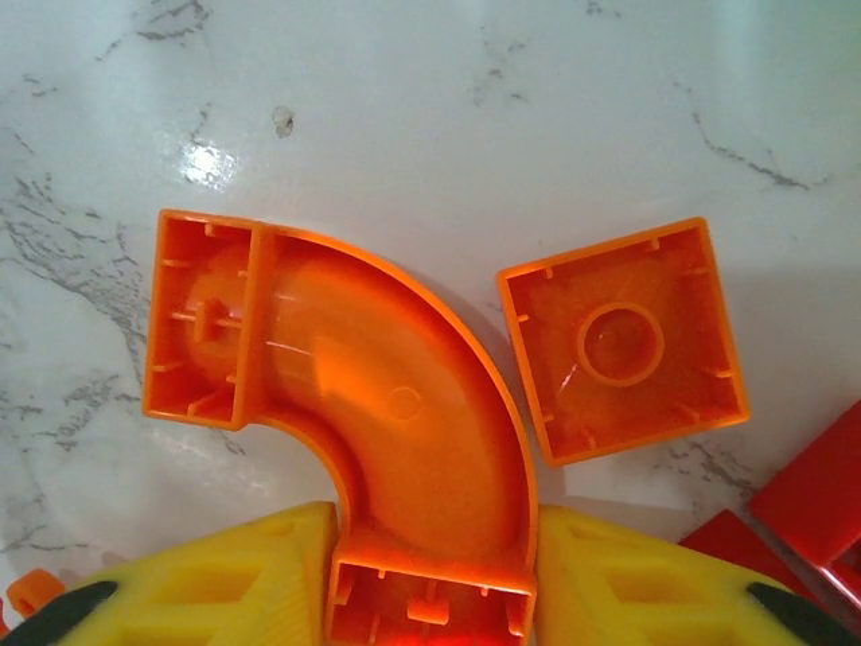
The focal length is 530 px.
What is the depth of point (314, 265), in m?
0.082
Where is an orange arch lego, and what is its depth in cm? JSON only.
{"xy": [285, 329], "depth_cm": 8.2}
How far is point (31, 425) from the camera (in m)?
0.101
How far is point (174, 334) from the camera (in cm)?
8.0
